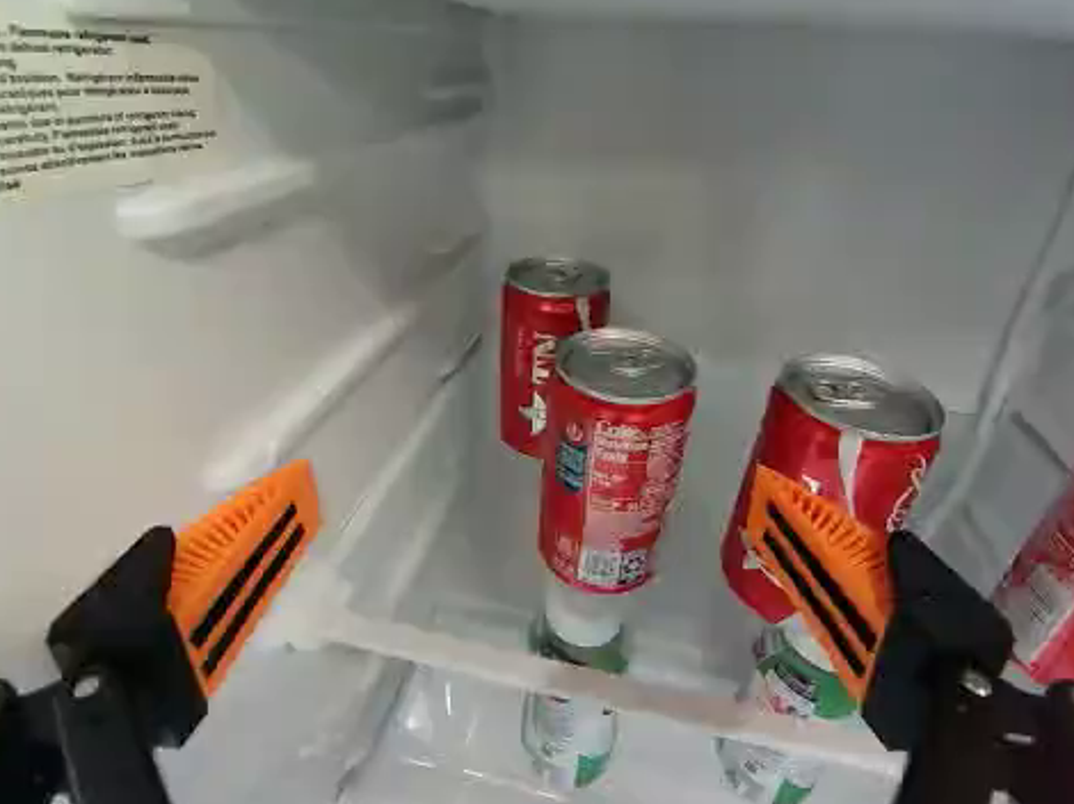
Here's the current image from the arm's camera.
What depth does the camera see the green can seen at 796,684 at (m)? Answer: 0.264 metres.
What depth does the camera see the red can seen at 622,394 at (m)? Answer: 0.190 metres.
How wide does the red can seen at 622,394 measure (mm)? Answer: 51 millimetres.
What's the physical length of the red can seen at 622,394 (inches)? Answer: 4.3 inches.
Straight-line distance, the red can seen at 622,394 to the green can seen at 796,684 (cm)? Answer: 19.0 centimetres.
